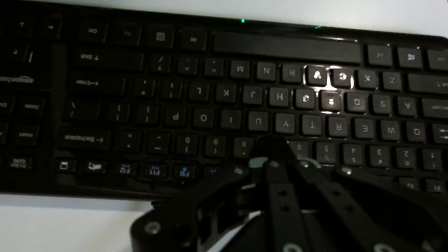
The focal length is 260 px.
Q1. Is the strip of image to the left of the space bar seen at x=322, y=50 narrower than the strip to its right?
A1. No

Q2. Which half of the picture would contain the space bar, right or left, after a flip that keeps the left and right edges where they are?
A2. Right

